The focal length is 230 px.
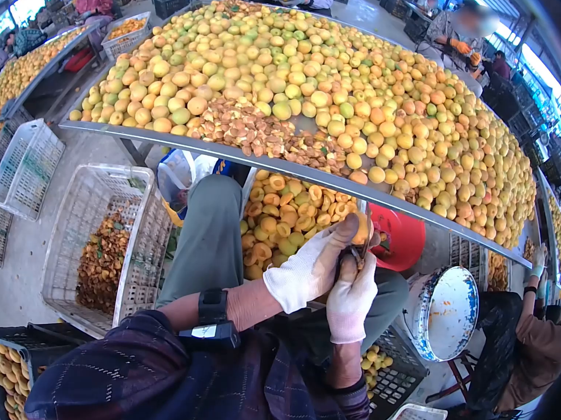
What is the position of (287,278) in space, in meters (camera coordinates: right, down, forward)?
(0.009, 0.081, 0.259)

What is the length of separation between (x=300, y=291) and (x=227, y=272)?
23.1cm

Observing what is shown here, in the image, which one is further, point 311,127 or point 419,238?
point 419,238

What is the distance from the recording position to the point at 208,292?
0.868ft

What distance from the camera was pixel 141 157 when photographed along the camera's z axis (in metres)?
0.756

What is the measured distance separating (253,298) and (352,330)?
141 millimetres

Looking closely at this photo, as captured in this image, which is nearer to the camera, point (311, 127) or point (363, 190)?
point (363, 190)

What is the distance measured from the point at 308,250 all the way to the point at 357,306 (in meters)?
0.101

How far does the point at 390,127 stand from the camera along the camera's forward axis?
538mm

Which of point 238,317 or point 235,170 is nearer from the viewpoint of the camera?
point 238,317

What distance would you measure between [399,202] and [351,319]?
313 millimetres

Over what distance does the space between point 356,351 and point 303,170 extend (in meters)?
0.342

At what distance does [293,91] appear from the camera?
53.3 centimetres

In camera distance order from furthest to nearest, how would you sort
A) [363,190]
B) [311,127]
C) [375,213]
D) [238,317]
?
[375,213], [311,127], [363,190], [238,317]

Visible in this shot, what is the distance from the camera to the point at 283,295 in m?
0.255

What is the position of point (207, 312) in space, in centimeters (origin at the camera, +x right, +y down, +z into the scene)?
(-8.7, 12.8, 24.7)

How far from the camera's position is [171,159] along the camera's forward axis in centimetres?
71.6

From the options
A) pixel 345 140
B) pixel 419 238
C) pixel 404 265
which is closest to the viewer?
pixel 345 140

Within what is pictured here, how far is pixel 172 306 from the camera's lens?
248 mm

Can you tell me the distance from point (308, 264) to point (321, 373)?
8.16 inches

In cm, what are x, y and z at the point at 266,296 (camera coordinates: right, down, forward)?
(-1.5, 10.5, 26.1)

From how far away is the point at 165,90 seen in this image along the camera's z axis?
47.1cm

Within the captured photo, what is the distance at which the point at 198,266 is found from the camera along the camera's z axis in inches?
15.42
